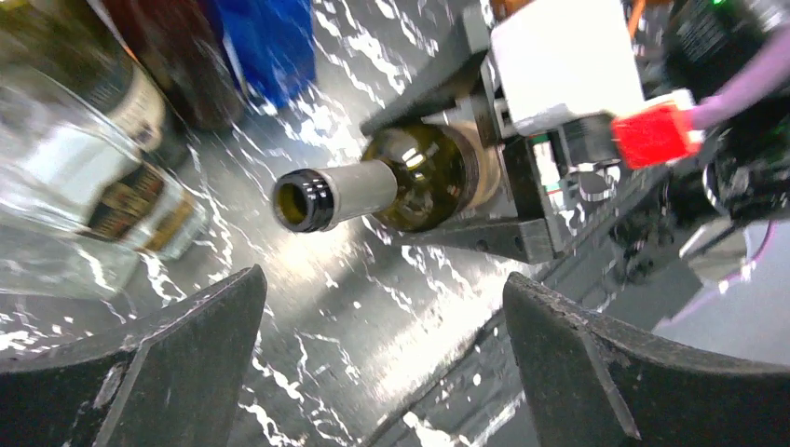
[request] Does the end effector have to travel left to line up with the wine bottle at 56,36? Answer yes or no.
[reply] yes
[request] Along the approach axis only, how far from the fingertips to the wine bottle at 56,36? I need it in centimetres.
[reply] About 14.3cm along the axis.
